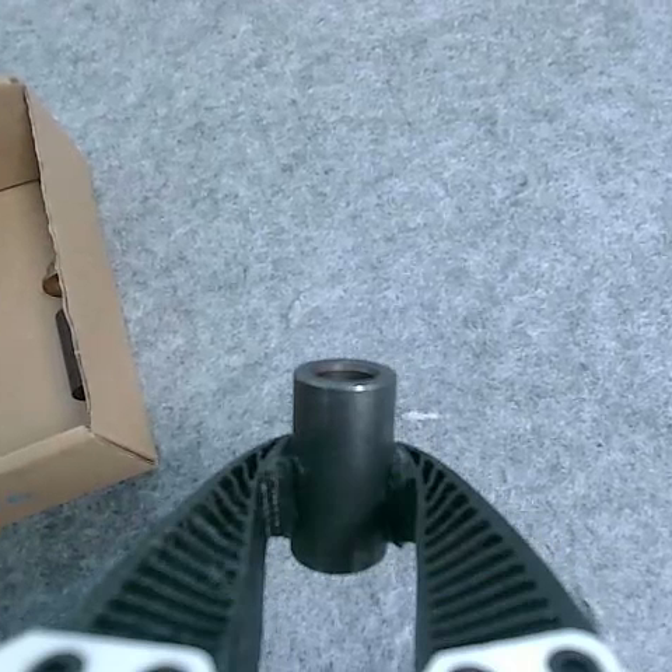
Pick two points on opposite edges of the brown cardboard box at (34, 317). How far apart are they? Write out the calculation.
Real size ≈ 15.4 cm
Edges: (34, 97), (34, 511)
Size in the image = 511 − 97 = 414 px
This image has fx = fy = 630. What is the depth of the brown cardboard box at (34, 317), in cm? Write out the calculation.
Depth = focal length × real size / size in the image = 630 × 15.4 / 414 = 23.4 cm
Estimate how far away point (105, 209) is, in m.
0.277
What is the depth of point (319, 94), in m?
0.290
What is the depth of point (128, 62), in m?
0.308
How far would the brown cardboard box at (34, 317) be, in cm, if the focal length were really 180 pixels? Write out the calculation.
Depth = focal length × real size / size in the image = 180 × 15.4 / 414 = 6.7 cm
